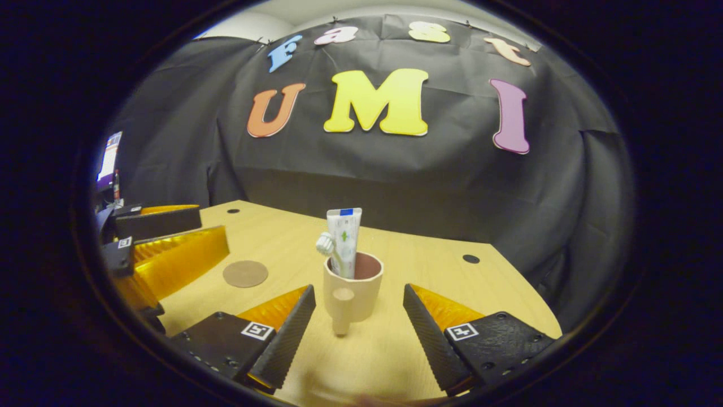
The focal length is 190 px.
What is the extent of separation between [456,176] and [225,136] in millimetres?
1081

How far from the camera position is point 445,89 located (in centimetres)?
42.8

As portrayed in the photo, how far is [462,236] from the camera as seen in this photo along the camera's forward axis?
0.574 metres

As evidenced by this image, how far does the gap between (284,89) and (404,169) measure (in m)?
0.688

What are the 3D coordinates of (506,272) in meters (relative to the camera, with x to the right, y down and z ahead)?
(0.401, 0.204, 0.354)

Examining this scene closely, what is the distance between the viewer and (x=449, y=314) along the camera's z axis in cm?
8.7

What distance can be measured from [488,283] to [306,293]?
1.359ft

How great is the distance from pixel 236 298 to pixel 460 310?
1.073 feet

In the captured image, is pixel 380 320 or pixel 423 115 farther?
pixel 423 115

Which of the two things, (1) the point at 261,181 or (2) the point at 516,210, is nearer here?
(2) the point at 516,210

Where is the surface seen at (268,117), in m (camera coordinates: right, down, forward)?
(-0.431, -0.467, 0.632)

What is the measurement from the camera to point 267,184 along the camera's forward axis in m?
0.689

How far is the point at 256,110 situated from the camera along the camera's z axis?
64.1cm

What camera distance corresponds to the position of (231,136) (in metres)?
0.666

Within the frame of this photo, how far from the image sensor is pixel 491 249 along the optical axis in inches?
19.98

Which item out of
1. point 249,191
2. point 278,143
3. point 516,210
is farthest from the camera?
point 249,191

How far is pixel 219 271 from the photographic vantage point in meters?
0.266
